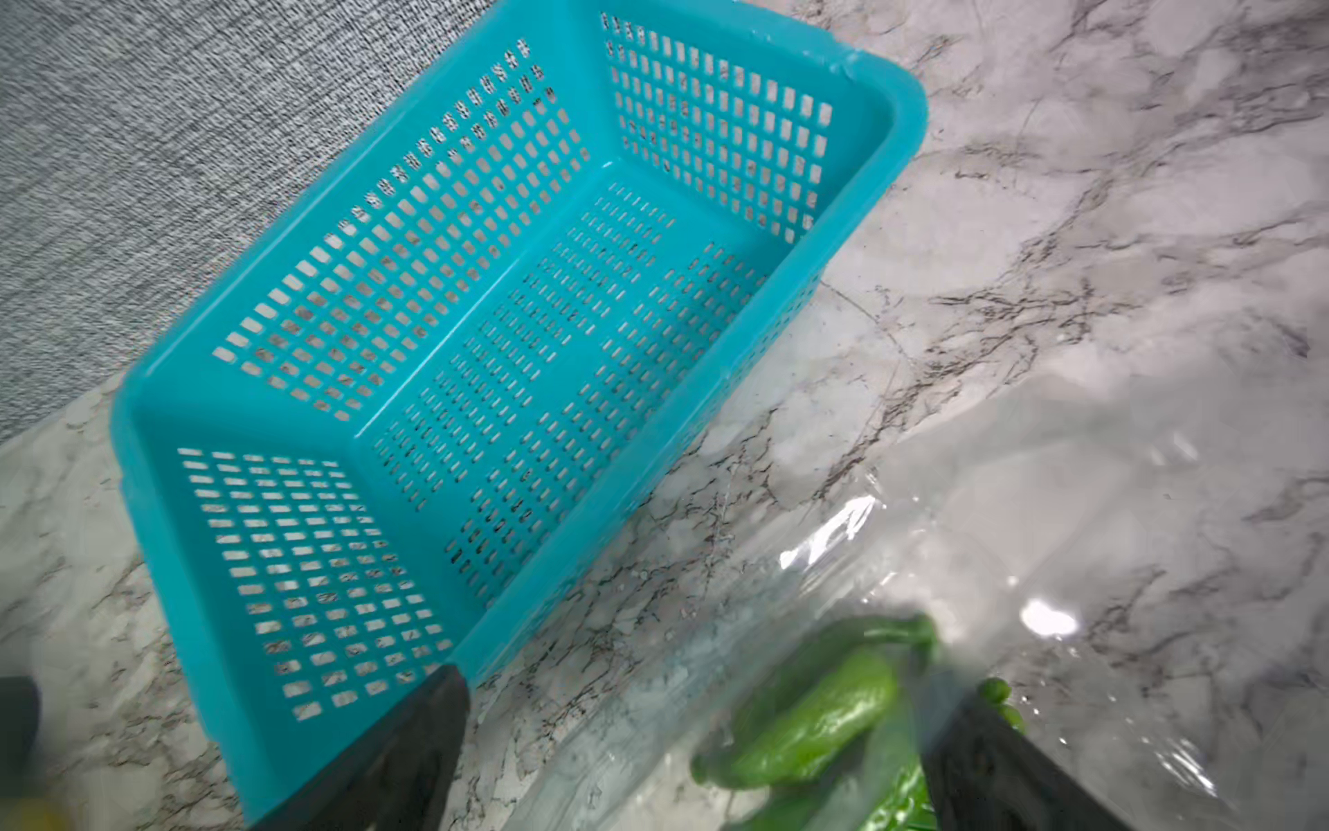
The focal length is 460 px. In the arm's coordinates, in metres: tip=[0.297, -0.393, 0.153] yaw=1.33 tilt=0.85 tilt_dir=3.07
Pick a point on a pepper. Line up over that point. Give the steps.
Pepper: at (812, 726)
Spot straight below the gripper: (732, 643)
Error right in the image ~ 0.032 m
Error up in the image ~ -0.027 m
Image right, in the arm's axes = (cos(yaw), sin(yaw)) = (cos(1.33), sin(1.33)) = (0.238, 0.971)
Image up, in the arm's axes = (-sin(yaw), cos(yaw)) = (-0.971, 0.238)
Move = error right * image right + error up * image up = 0.032 * (0.238, 0.971) + (-0.027) * (-0.971, 0.238) = (0.034, 0.025) m
Target = tip + move = (0.297, -0.393) + (0.034, 0.025) = (0.331, -0.368) m
Distance to move = sqrt(0.034**2 + 0.025**2) = 0.042 m
Lined up to begin with (within 0.02 m)? 0.042 >= 0.02, so no
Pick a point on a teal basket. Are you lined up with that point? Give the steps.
Teal basket: at (891, 108)
Spot straight below the gripper: (732, 643)
Error right in the image ~ 0.077 m
Error up in the image ~ 0.180 m
Image right, in the arm's axes = (cos(yaw), sin(yaw)) = (cos(1.33), sin(1.33)) = (0.238, 0.971)
Image up, in the arm's axes = (-sin(yaw), cos(yaw)) = (-0.971, 0.238)
Move = error right * image right + error up * image up = 0.077 * (0.238, 0.971) + 0.180 * (-0.971, 0.238) = (-0.156, 0.118) m
Target = tip + move = (0.297, -0.393) + (-0.156, 0.118) = (0.141, -0.275) m
Distance to move = sqrt((-0.156)**2 + 0.118**2) = 0.196 m
Lined up (within 0.02 m)? 0.196 >= 0.02, so no
